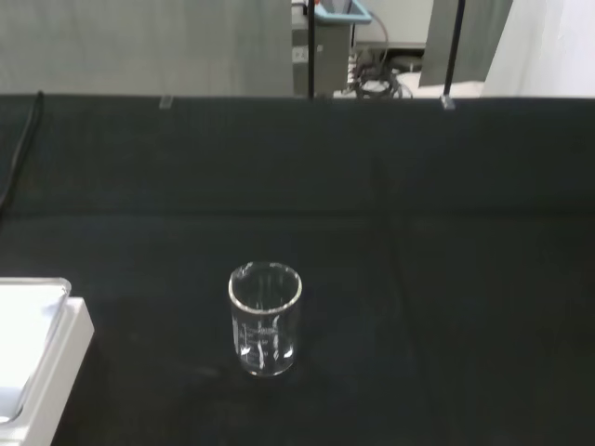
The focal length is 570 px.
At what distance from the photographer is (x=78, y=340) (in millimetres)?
562

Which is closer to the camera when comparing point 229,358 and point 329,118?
point 229,358

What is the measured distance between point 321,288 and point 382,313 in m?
0.076

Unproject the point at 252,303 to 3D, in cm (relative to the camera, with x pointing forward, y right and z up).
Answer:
(55.8, -4.7, -7.8)

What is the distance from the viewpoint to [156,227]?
2.404 ft

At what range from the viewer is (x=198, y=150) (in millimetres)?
875

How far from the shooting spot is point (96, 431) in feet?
1.687

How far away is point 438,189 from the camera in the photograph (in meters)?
0.810

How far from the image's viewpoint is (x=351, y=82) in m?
2.463

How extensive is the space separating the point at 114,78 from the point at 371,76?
123.6cm

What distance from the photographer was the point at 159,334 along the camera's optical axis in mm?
601

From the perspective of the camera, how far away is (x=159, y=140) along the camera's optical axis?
2.932ft

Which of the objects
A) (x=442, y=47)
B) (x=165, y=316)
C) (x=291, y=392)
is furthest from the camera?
(x=442, y=47)

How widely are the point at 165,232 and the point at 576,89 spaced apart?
107.7 cm

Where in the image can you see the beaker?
(266, 320)

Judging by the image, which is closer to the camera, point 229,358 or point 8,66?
point 229,358

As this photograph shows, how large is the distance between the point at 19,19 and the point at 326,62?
3.421 feet

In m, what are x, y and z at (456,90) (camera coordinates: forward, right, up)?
(2.058, 0.566, 0.482)
